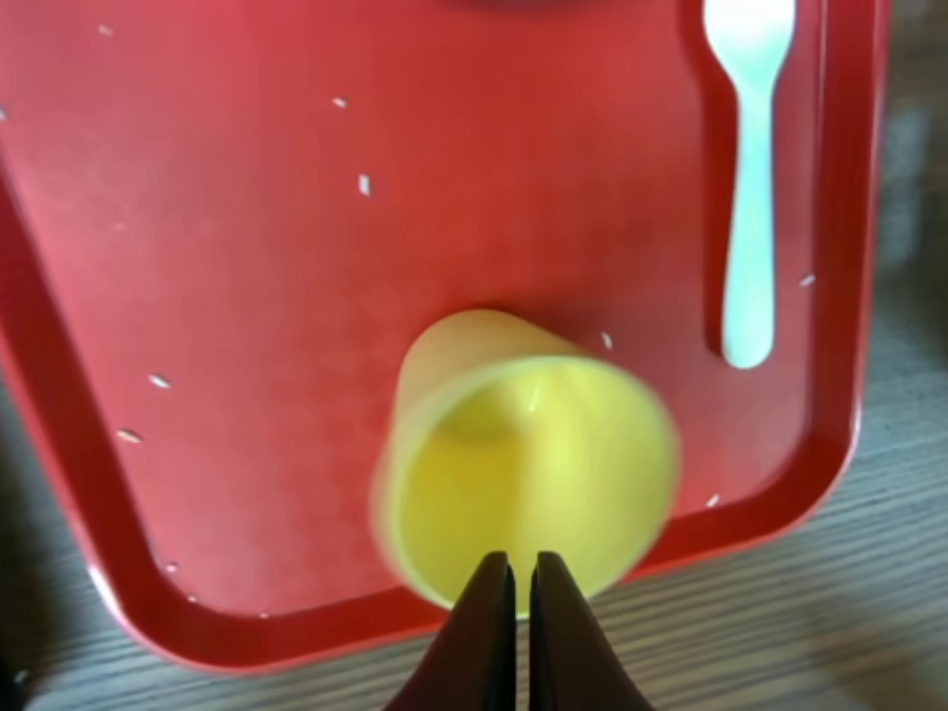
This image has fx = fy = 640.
Q: Please give the three-axis offset from the jaws to the red tray seen at (x=182, y=253). Give it in m.
A: 0.111 m left, 0.012 m up, 0.129 m forward
